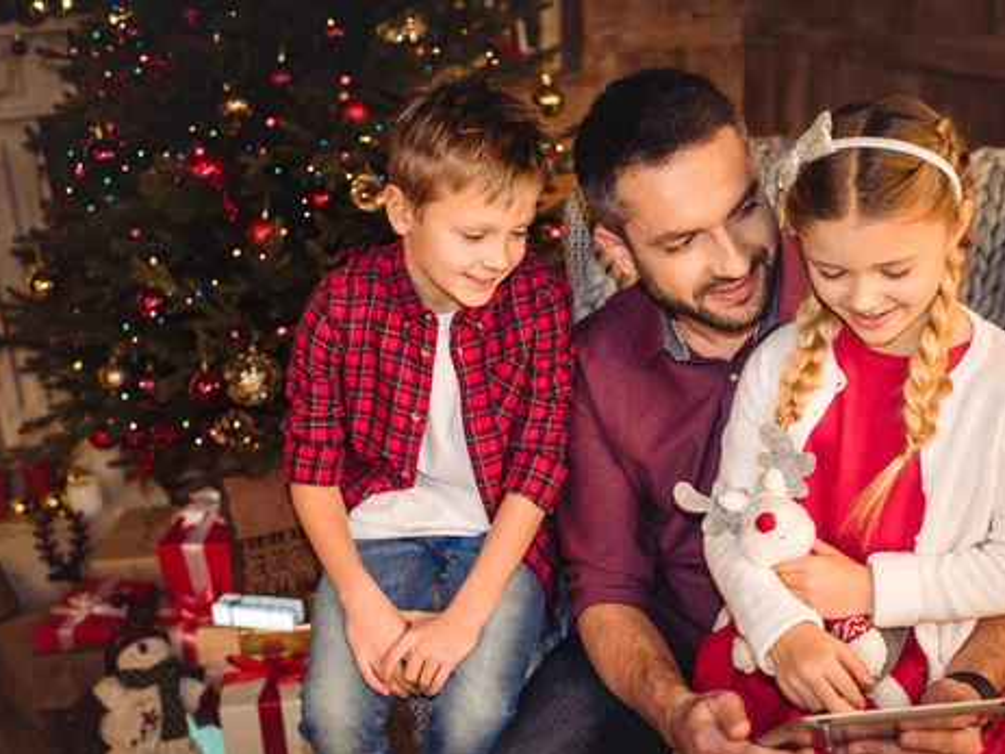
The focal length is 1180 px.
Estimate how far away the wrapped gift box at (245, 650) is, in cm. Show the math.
Edge pixels: (195, 652), (309, 651)
Physical size ≈ 27.7 cm
Size in the image = √((309 − 195)² + (652 − 651)²) = 114 px
Depth = focal length × physical size ÷ size in the image = 1180 × 27.7 ÷ 114 = 286.7 cm
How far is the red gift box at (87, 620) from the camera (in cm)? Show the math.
Edge pixels: (40, 653), (141, 581)
Physical size ≈ 32.9 cm
Size in the image = √((141 − 40)² + (653 − 581)²) = 124 px
Depth = focal length × physical size ÷ size in the image = 1180 × 32.9 ÷ 124 = 313.1 cm
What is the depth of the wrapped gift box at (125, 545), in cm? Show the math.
Edge pixels: (91, 574), (173, 509)
Physical size ≈ 30.9 cm
Size in the image = √((173 − 91)² + (574 − 509)²) = 105 px
Depth = focal length × physical size ÷ size in the image = 1180 × 30.9 ÷ 105 = 347.3 cm
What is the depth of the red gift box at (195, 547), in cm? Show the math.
Edge pixels: (193, 494), (209, 603)
Physical size ≈ 28.9 cm
Size in the image = √((209 − 193)² + (603 − 494)²) = 110 px
Depth = focal length × physical size ÷ size in the image = 1180 × 28.9 ÷ 110 = 310.0 cm
